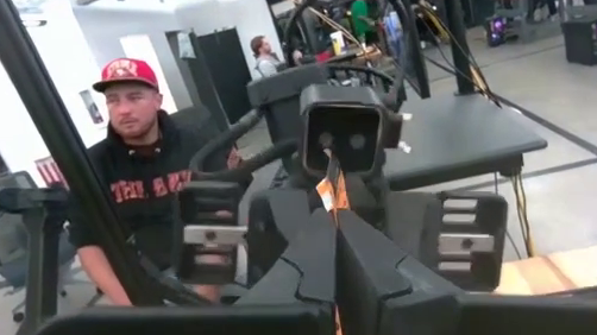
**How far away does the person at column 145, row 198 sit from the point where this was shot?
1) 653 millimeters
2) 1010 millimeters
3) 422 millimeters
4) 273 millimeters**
2)

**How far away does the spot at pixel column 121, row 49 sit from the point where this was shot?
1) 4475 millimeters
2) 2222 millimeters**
1)

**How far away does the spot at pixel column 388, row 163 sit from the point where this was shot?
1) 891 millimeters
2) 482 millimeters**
1)

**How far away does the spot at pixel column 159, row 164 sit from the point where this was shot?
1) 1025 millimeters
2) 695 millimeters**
1)

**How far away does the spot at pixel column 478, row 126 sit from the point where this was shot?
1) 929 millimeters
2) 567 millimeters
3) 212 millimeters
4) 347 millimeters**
1)

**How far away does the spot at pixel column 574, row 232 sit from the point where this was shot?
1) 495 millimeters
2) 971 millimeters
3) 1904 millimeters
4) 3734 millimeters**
3)

